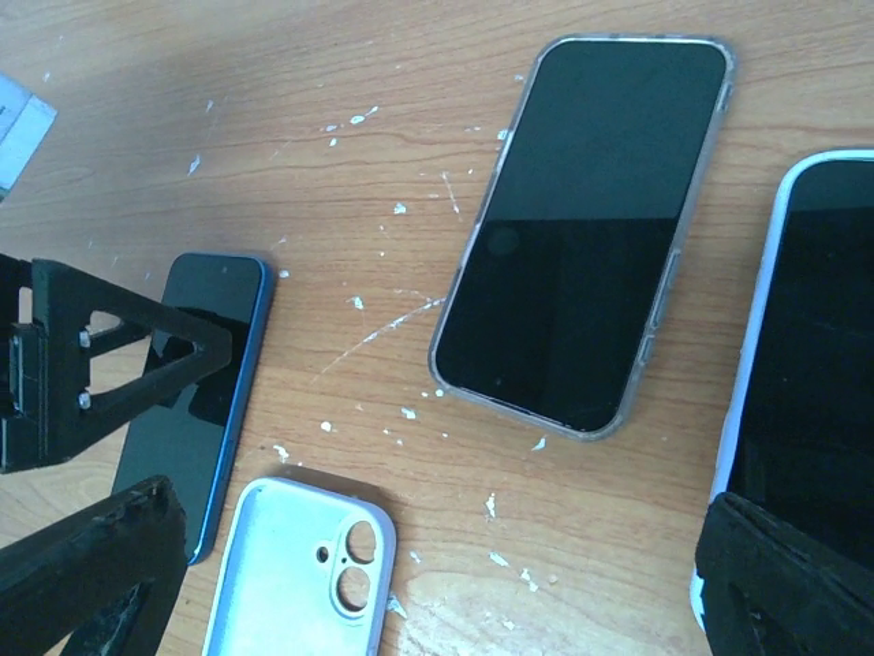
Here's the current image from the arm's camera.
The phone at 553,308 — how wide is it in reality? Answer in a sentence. The physical width of the phone at 553,308 comes out to 7.6 centimeters.
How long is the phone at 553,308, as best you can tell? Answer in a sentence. The object referred to as the phone at 553,308 is roughly 14.9 centimeters long.
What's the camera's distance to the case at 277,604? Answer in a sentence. In this image, the depth of the case at 277,604 is roughly 21.8 centimeters.
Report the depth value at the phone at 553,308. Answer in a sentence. Looking through the camera, the phone at 553,308 is about 19.0 centimeters away.
